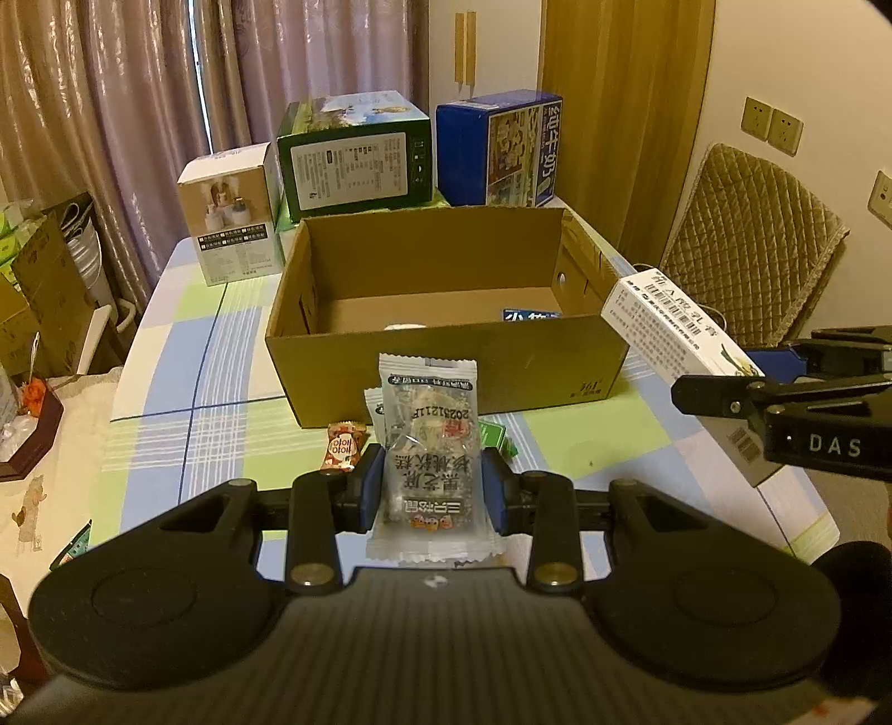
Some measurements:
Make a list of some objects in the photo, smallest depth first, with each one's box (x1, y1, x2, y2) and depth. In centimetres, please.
1. white product box: [602, 269, 782, 486], 17.7 cm
2. red candy packet: [321, 422, 369, 471], 38.8 cm
3. dark green box: [277, 91, 433, 222], 49.5 cm
4. white product box: [178, 143, 284, 286], 51.3 cm
5. open brown cardboard box: [266, 207, 627, 427], 57.6 cm
6. blue milk carton box: [436, 90, 563, 207], 57.7 cm
7. beige quilted chair: [661, 144, 849, 348], 72.4 cm
8. purple curtain: [199, 0, 421, 142], 110.4 cm

